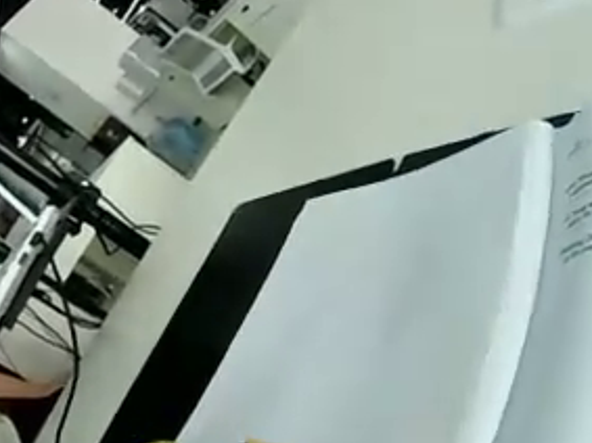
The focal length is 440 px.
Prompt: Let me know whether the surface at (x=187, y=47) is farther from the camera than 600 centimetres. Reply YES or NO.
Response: NO

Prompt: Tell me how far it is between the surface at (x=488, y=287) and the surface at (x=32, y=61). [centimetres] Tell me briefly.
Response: Straight line: 471 centimetres.

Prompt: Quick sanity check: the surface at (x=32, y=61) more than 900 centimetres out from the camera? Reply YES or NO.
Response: NO

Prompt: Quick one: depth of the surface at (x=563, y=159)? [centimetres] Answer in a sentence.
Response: The surface at (x=563, y=159) sits about 15 centimetres away.

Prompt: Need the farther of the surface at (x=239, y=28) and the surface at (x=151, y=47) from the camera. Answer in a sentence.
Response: It would be the surface at (x=151, y=47).

